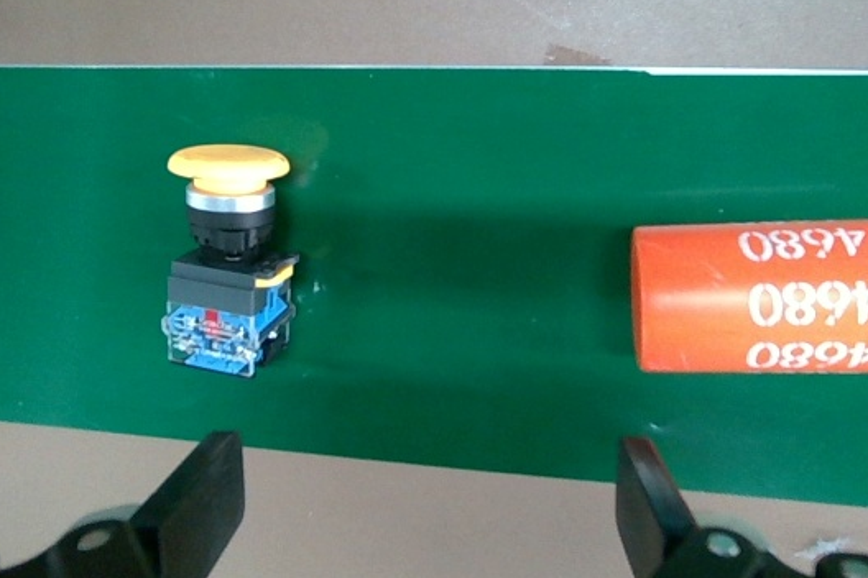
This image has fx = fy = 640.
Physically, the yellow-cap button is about 4 centimetres in length.
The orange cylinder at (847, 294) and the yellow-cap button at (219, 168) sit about 20 centimetres from each other.
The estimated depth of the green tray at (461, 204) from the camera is 23 centimetres.
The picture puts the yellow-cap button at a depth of 21 centimetres.
